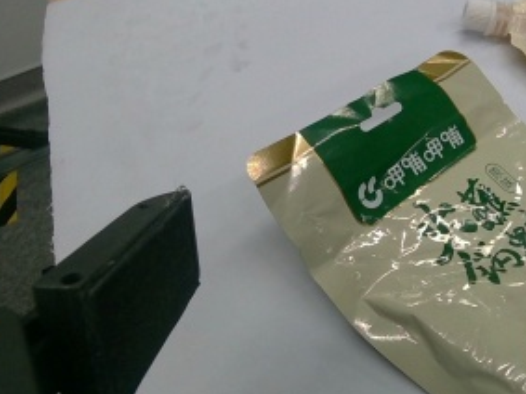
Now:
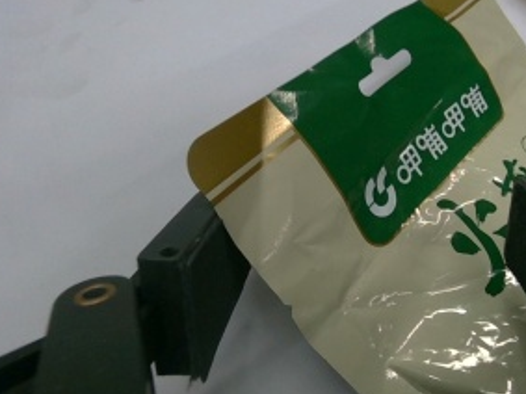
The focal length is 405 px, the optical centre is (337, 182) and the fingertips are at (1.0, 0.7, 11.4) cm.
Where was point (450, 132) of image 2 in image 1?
[430, 158]
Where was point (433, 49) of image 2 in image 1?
[421, 101]
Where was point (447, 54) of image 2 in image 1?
[431, 105]
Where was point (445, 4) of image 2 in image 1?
[435, 70]
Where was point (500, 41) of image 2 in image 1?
[480, 95]
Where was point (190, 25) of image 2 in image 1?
[267, 86]
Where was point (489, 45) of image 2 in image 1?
[469, 98]
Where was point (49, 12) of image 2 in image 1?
[184, 79]
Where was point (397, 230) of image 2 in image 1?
[380, 217]
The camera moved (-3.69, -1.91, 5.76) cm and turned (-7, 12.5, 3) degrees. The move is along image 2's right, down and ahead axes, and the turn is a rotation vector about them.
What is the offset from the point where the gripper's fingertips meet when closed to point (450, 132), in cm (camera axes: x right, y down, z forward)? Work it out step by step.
In image 1: (430, 158)
Lens distortion: small
With the camera's turn undone = (430, 158) rotated by (7, -12.5, -3) degrees = (338, 106)
Shift in x = 338 − 450 = -112 px
Pixels from centre = 338 − 337 = 1 px
Depth = (focal length × move right − pixels from centre × move ahead) / shift = (405 × (-3.69) − 1 × 5.76) / (-112) = (-1494.45 − 5.76) / (-112) = -1500.21 / (-112) = 13.4 cm
Right of the camera = (x − centre x) × depth / focal length = (450 − 337) × 13.4 / 405 = 3.7 cm
Down from the camera = (y − centre y) × depth / focal length = (132 − 182) × 13.4 / 405 = -1.7 cm
From the fingertips = (right, down, depth) − fingertips = (3.7, -1.7, 13.4) − (1.0, 0.7, 11.4) = (2.7, -2.4, 2.0) cm
Between the fingers? no
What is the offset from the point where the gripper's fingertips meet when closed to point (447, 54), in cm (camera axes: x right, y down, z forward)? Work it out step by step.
In image 1: (431, 105)
Lens distortion: small
With the camera's turn undone = (431, 105) rotated by (7, -12.5, -3) degrees = (337, 52)
Shift in x = 337 − 447 = -110 px
Pixels from centre = 337 − 337 = 0 px
Depth = (focal length × move right − pixels from centre × move ahead) / shift = (405 × (-3.69) − 0 × 5.76) / (-110) = (-1494.45 − 0) / (-110) = -1494.45 / (-110) = 13.6 cm
Right of the camera = (x − centre x) × depth / focal length = (447 − 337) × 13.6 / 405 = 3.7 cm
Down from the camera = (y − centre y) × depth / focal length = (54 − 182) × 13.6 / 405 = -4.3 cm
From the fingertips = (right, down, depth) − fingertips = (3.7, -4.3, 13.6) − (1.0, 0.7, 11.4) = (2.7, -5.0, 2.2) cm
Between the fingers? no
